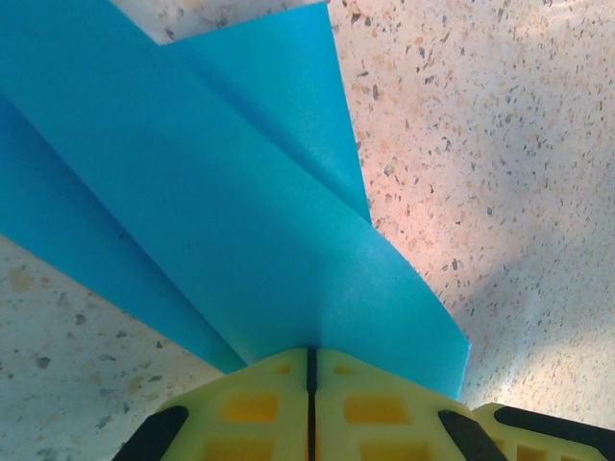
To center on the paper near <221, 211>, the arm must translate left.
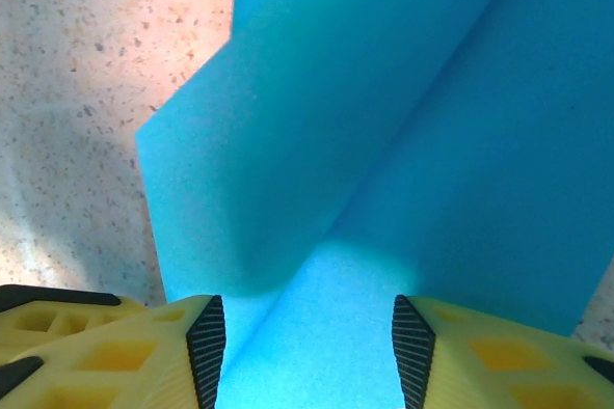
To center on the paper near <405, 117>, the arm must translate right.
